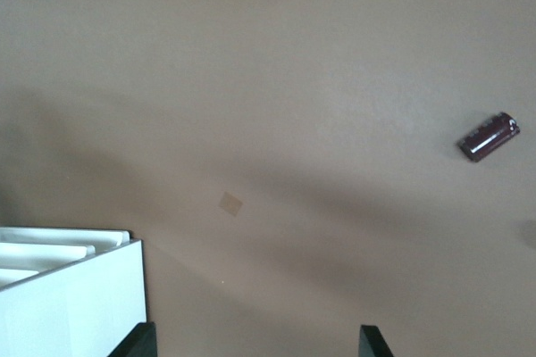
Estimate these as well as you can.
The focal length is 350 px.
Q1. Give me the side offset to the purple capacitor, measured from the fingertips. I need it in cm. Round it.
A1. Right: 24 cm

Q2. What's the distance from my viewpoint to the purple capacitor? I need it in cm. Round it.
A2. Approximately 36 cm

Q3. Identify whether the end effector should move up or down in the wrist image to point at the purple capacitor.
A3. Up

